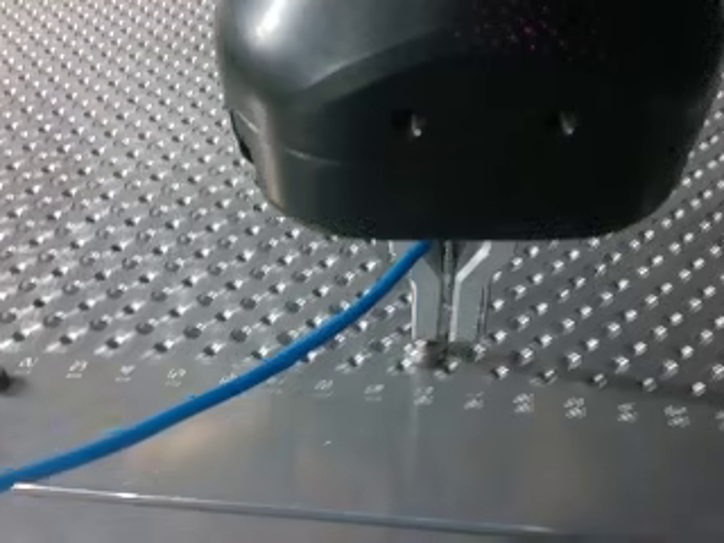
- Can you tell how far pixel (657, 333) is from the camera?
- 30.1 centimetres
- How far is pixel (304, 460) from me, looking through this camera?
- 25.0 centimetres
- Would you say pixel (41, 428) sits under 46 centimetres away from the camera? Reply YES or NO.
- YES
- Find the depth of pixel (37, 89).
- 45.3 centimetres
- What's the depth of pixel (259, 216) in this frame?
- 35.8 centimetres
